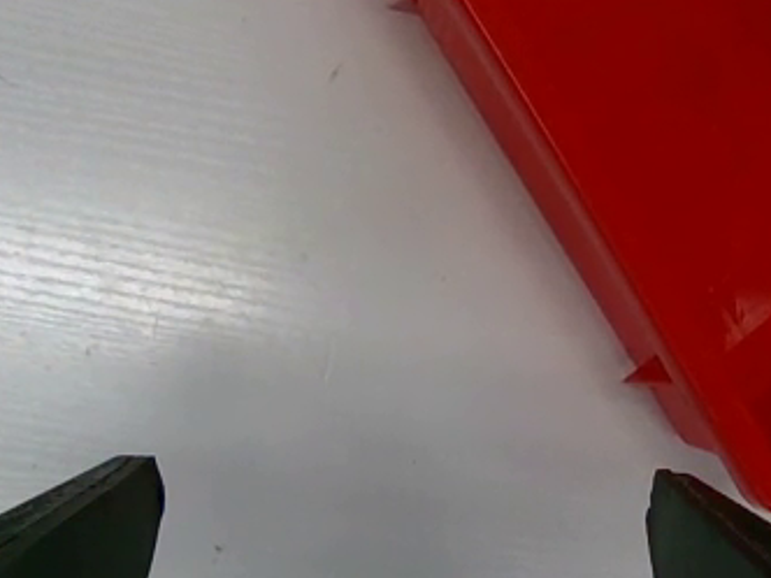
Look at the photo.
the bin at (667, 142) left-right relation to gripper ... right
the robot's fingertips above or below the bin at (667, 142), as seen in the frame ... below
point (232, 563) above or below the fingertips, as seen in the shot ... below
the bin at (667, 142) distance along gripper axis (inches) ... 9.0
